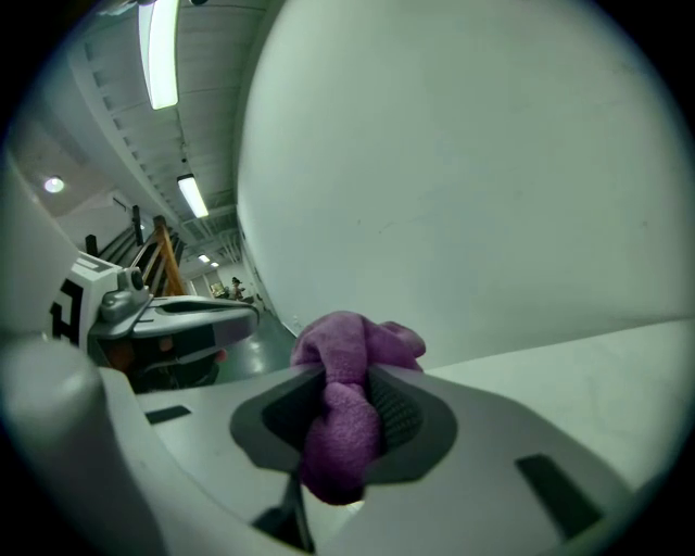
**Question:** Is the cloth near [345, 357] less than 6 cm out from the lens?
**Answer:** no

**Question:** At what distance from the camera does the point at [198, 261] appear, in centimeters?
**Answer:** Close to 342.8 cm.

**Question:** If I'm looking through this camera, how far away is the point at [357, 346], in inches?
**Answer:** 4.0 in.

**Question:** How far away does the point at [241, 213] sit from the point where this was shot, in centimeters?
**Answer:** Depth: 212.2 cm.

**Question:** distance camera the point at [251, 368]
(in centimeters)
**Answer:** Looks like 171.9 cm.

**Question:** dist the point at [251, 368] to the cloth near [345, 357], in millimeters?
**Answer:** Looks like 2278 mm.

